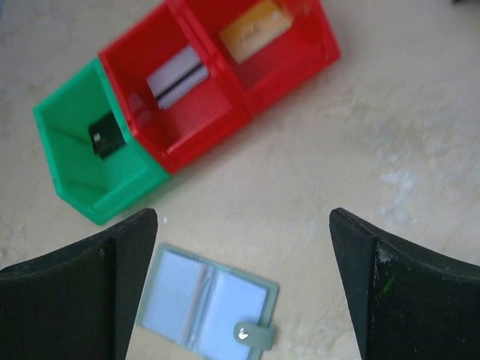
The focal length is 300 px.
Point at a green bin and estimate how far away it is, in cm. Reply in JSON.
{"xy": [100, 187], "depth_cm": 40.9}
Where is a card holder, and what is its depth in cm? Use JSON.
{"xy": [208, 307], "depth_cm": 33.6}
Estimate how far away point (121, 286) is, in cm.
10.8
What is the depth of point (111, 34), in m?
0.493
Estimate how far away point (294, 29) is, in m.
0.376
